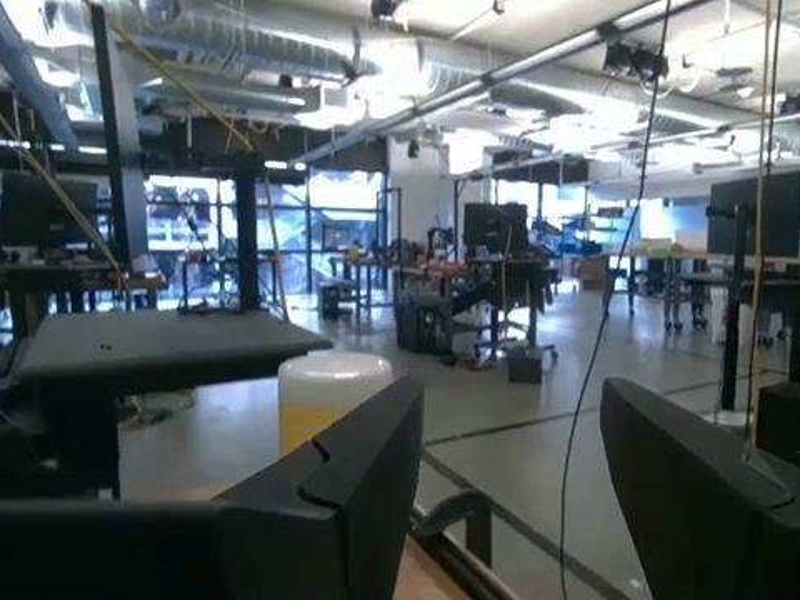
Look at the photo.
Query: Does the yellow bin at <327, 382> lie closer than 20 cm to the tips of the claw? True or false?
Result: false
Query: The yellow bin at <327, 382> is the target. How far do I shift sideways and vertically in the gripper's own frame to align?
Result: left 14.0 cm and down 18.0 cm
